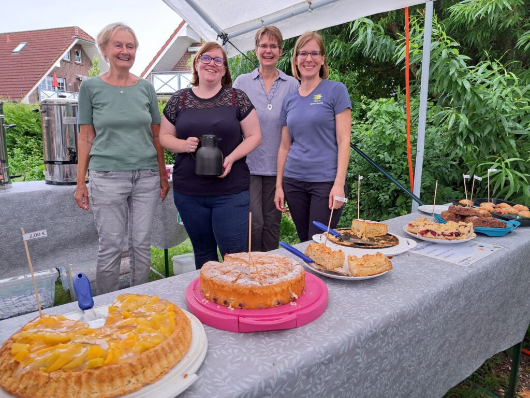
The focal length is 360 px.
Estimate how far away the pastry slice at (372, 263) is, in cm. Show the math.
Edge pixels: (348, 267), (391, 262)
Physical size ~ 15.3 cm
Apparent size = sqrt((391 - 348)**2 + (267 - 262)**2) = 43 px
Depth = focal length * physical size / apparent size = 360 * 15.3 / 43 = 128.1 cm
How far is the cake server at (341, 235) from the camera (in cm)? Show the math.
Edge pixels: (312, 222), (373, 245)
Physical size ~ 29.4 cm
Apparent size = sqrt((373 - 312)**2 + (245 - 222)**2) = 65 px
Depth = focal length * physical size / apparent size = 360 * 29.4 / 65 = 162.8 cm
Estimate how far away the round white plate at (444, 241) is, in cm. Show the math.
Edge pixels: (403, 230), (476, 237)
Physical size ~ 34.5 cm
Apparent size = sqrt((476 - 403)**2 + (237 - 230)**2) = 73 px
Depth = focal length * physical size / apparent size = 360 * 34.5 / 73 = 170.1 cm
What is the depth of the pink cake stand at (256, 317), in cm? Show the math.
Edge pixels: (187, 306), (328, 299)
Physical size ~ 37.8 cm
Apparent size = sqrt((328 - 187)**2 + (306 - 299)**2) = 141 px
Depth = focal length * physical size / apparent size = 360 * 37.8 / 141 = 96.5 cm
